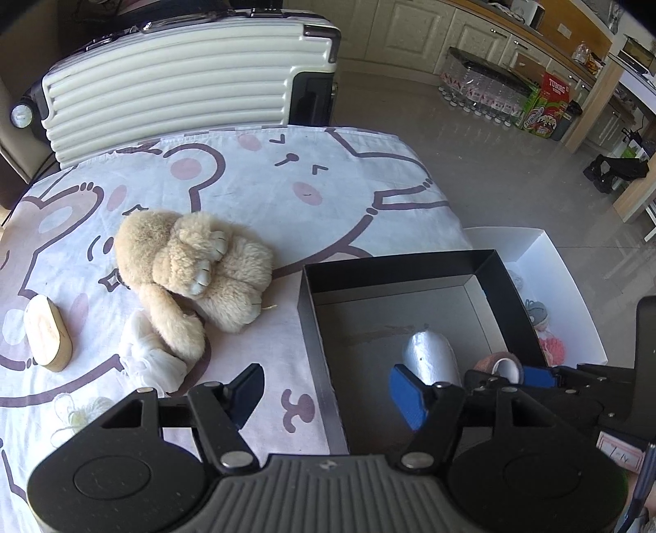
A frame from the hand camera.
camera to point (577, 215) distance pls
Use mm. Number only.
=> 845
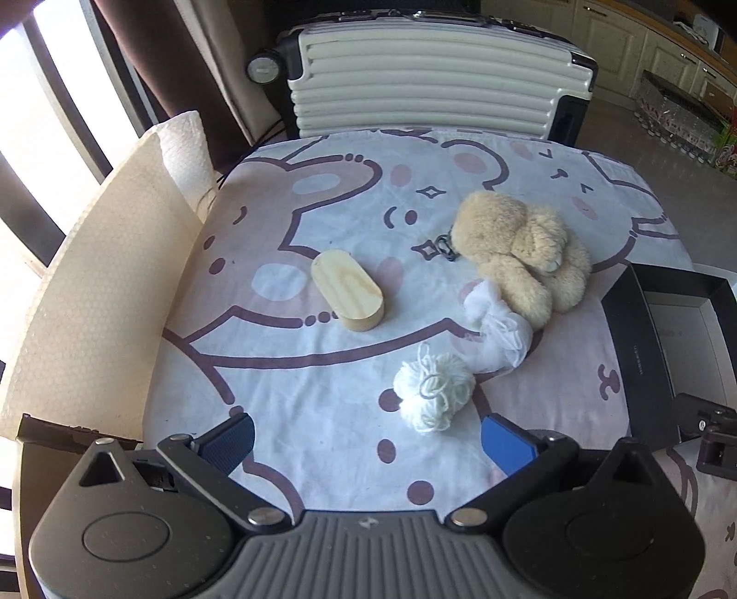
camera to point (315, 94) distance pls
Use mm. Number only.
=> 422
